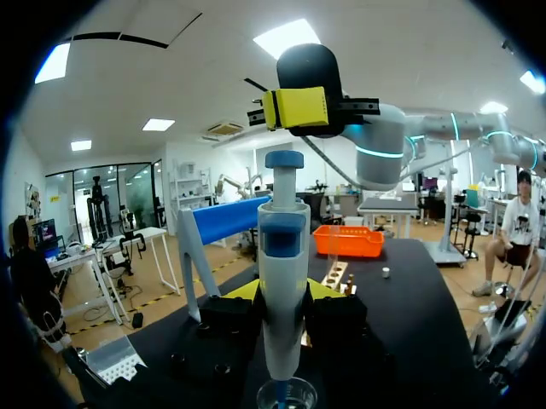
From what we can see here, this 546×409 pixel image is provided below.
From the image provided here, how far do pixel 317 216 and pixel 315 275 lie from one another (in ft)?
5.60

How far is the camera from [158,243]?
11.780 feet

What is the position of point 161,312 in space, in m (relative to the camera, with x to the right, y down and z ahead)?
(-1.169, 0.967, 1.282)

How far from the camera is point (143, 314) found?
1.18 m

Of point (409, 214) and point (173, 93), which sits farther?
point (173, 93)

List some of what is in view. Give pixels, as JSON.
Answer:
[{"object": "pipette", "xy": [283, 239]}]

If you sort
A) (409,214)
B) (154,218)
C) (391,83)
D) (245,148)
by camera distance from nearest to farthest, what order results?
(409,214) → (391,83) → (154,218) → (245,148)

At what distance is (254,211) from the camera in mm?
442

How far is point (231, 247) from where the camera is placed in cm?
321.0

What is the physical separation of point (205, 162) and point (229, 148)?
1.10 meters

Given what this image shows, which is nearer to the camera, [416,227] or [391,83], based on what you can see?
[391,83]

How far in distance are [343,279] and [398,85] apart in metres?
3.17

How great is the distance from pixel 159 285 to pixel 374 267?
7.665 feet

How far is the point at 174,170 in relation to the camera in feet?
13.65

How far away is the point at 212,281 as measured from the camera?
0.29 metres

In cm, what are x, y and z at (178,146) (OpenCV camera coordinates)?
(-289.4, -188.8, 425.6)

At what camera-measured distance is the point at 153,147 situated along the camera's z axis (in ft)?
13.50

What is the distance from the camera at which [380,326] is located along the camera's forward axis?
28.8cm
